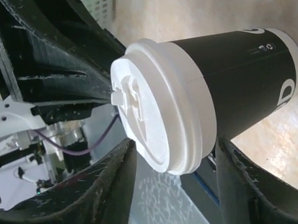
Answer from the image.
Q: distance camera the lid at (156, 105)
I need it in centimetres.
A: About 16.6 cm
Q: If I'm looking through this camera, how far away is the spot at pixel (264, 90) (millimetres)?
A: About 190 mm
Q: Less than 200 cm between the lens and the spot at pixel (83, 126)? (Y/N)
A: Y
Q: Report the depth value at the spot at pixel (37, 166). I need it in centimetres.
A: About 397.3 cm
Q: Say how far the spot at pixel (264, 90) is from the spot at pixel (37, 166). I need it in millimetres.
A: About 4089 mm
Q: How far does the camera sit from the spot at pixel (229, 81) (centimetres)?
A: About 17.6 cm
